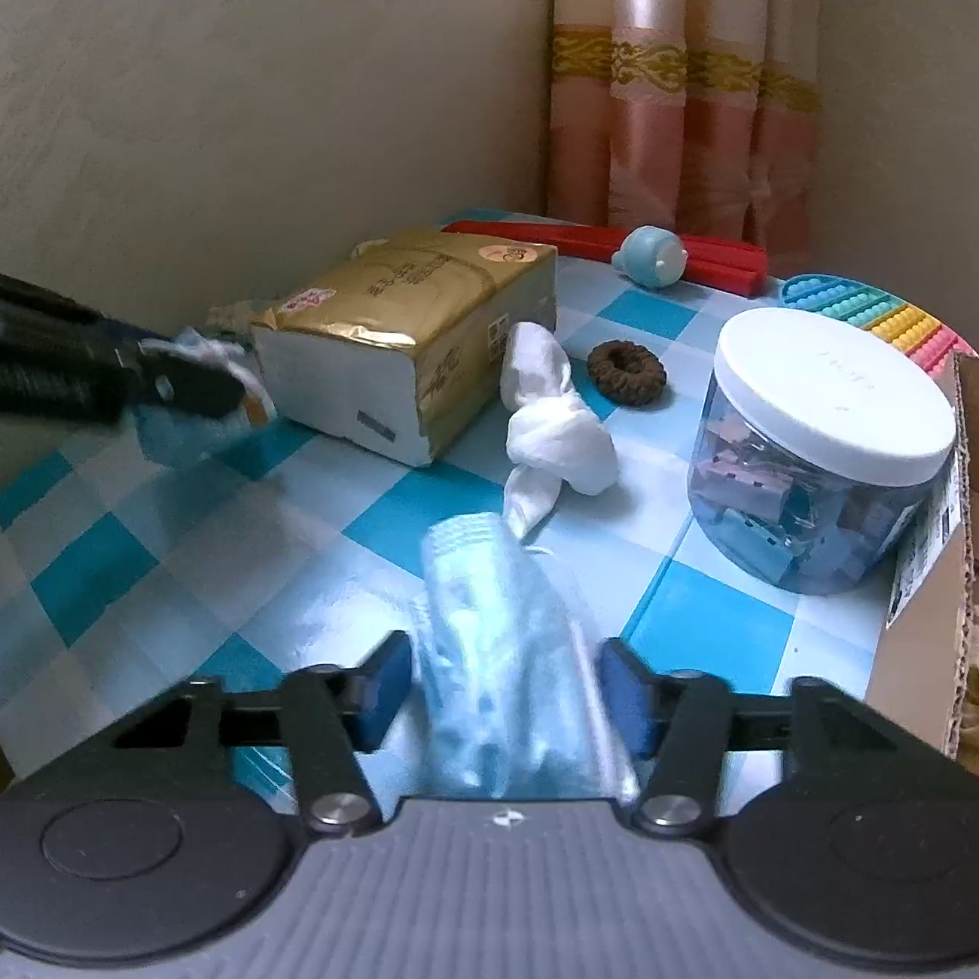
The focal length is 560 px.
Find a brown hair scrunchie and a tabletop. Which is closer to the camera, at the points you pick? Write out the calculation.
Brown hair scrunchie: pixel (627, 364), depth ≈ 28.1 cm
Tabletop: pixel (174, 528), depth ≈ 20.8 cm
Comparison: 20.8 < 28.1
Closer: tabletop
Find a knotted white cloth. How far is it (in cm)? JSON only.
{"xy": [554, 430], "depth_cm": 20.0}
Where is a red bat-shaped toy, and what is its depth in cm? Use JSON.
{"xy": [603, 242], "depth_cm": 40.2}
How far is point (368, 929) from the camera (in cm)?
4.1
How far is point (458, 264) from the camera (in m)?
0.24
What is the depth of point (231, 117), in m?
0.26
